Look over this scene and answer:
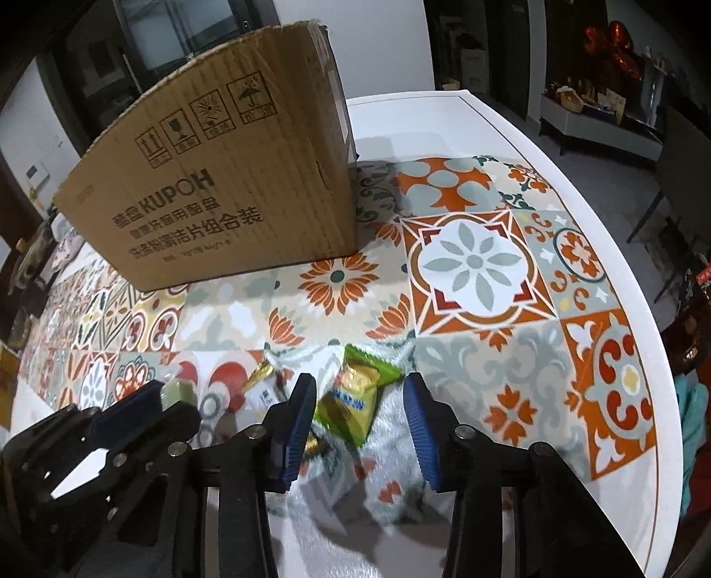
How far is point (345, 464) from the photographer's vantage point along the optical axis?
0.392 feet

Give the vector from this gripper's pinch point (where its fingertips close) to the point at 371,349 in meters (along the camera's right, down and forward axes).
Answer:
(0.006, -0.013, 0.021)

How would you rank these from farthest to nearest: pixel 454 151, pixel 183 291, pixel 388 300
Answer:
pixel 454 151 > pixel 183 291 > pixel 388 300

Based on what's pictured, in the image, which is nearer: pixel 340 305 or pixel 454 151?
pixel 340 305

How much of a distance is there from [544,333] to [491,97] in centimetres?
346.4

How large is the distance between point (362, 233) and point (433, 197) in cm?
6.9

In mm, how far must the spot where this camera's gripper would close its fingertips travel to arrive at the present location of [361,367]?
7

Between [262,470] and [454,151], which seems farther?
[454,151]

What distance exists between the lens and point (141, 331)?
0.20m

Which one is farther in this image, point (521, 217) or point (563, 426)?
point (521, 217)

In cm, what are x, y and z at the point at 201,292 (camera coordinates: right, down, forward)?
(-13.3, -1.2, 20.3)

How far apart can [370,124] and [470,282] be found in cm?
29.0

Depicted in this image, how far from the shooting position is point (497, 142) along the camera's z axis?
0.25 m

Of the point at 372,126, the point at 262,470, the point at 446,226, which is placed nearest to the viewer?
the point at 262,470

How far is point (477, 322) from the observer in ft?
0.48

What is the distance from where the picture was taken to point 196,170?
116mm

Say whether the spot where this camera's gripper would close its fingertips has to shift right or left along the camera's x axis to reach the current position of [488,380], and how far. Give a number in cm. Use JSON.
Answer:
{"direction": "right", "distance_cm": 6.5}

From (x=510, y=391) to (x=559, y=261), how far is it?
103 mm

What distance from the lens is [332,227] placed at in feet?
0.53

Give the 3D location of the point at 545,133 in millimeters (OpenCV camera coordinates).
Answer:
(1545, -1434, 1532)

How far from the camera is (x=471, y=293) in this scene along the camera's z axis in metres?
0.15

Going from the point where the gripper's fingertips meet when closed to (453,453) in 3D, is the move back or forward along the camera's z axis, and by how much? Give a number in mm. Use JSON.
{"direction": "back", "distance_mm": 62}

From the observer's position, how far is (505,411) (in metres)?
0.12

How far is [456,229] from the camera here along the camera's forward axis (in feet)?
0.61

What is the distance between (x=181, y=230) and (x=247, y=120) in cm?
9.6

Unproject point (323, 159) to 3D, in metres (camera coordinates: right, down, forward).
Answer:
(-0.018, -0.073, 0.122)

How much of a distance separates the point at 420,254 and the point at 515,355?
8.9cm
